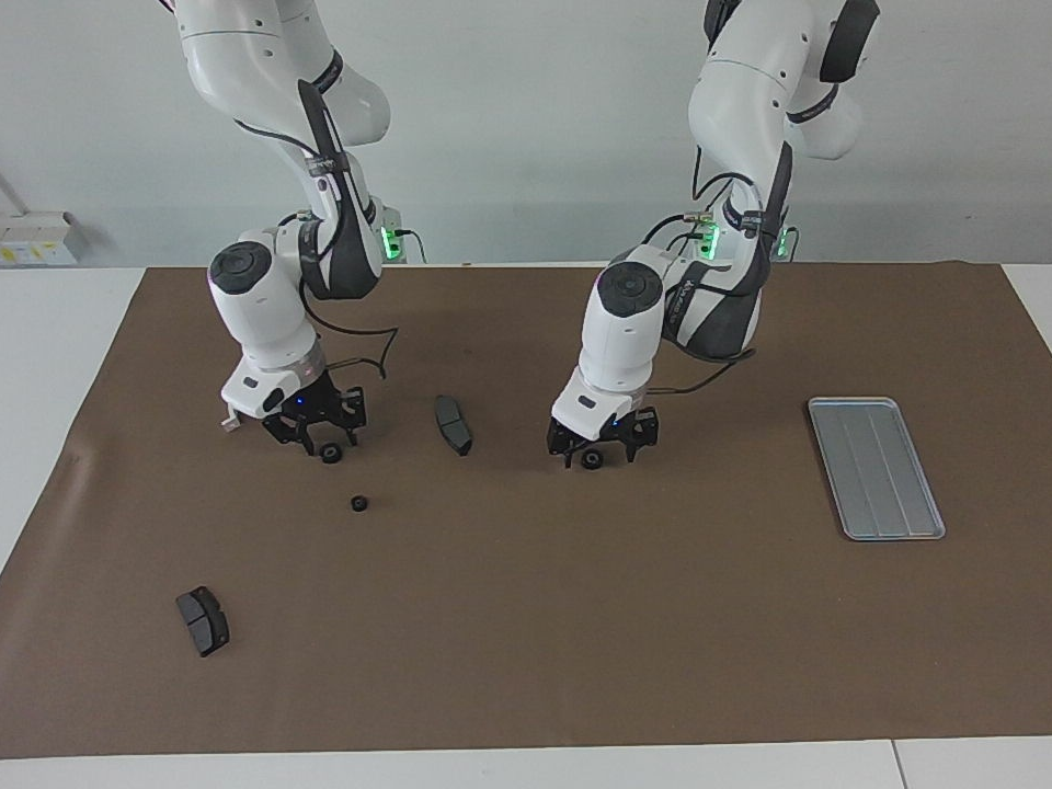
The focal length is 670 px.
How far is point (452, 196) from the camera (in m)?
1.88
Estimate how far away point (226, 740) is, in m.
0.78
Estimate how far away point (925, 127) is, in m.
1.77
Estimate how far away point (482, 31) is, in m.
1.51
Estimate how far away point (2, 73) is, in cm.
153.6
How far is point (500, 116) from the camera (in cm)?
168.8
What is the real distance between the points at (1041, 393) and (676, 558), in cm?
69.1
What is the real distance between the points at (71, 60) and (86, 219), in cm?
48.9
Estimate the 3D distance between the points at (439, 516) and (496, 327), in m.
0.36
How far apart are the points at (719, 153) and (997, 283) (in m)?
0.79
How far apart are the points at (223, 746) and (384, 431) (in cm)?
44.9
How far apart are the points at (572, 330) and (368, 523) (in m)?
0.46
